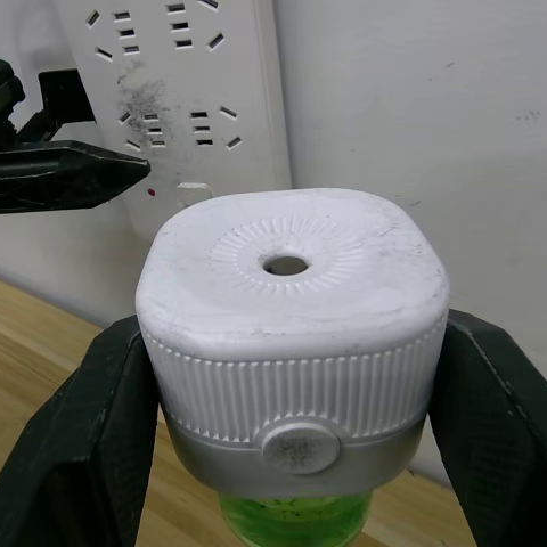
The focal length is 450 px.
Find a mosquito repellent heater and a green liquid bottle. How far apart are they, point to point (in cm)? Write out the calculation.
Mosquito repellent heater: at (290, 307), depth ≈ 7.1 cm
Green liquid bottle: at (295, 520), depth ≈ 8.9 cm
Gap in the image plane ≈ 4.5 cm
Depth gap = 8.9 - 7.1 = 1.8 cm
Straight-line distance = √(gap in the image plane² + depth gap²) = √(4.5² + 1.8²) = 4.8 cm
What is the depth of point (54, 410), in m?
0.06
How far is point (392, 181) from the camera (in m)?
0.20
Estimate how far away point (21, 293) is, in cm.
49.9
